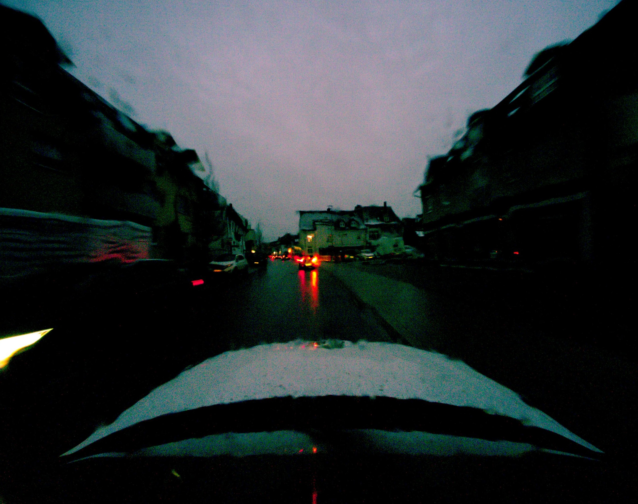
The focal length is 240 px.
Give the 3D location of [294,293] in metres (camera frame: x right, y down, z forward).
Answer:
(-1.08, 1.61, 9.00)

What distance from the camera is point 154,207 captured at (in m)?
15.7

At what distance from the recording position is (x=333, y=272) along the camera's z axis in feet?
58.3

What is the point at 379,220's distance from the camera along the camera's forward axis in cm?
6093

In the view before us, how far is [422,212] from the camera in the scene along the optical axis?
22668 mm

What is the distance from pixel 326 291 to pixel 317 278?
46.7ft

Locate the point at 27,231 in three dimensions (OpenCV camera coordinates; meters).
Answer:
(-5.73, -0.36, 4.62)

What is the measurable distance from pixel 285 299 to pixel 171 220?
14166mm

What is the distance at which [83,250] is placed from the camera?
5.65 m

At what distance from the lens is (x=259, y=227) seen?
3945 centimetres

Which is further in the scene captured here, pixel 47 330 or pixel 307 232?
pixel 307 232

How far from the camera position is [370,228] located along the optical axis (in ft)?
196

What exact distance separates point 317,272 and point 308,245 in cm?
3253

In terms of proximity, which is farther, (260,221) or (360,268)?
(260,221)

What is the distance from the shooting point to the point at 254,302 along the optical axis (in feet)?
25.2

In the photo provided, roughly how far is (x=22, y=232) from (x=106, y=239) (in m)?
1.73

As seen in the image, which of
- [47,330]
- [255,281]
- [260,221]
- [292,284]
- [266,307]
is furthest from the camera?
[260,221]

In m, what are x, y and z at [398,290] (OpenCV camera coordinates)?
(2.65, 1.40, 8.50)

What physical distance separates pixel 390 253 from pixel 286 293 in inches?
1023

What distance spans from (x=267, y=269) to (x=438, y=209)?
72.1 ft

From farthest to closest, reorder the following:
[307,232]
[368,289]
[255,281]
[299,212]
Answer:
[299,212], [307,232], [255,281], [368,289]

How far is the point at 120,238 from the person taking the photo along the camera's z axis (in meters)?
6.68

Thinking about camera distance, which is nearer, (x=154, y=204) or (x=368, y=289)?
(x=368, y=289)
